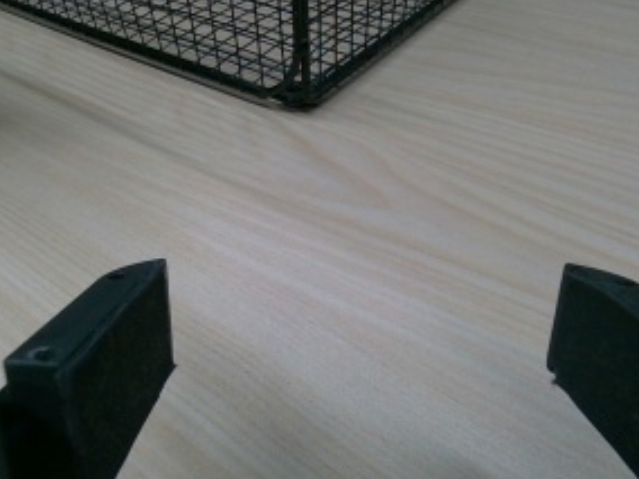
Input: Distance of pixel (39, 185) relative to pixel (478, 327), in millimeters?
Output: approx. 173 millimeters
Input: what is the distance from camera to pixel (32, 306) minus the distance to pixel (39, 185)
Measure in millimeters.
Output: approx. -43 millimeters
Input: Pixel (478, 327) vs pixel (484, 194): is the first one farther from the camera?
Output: no
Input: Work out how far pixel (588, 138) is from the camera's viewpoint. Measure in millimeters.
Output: approx. 208 millimeters
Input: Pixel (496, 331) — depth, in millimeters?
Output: approx. 142 millimeters
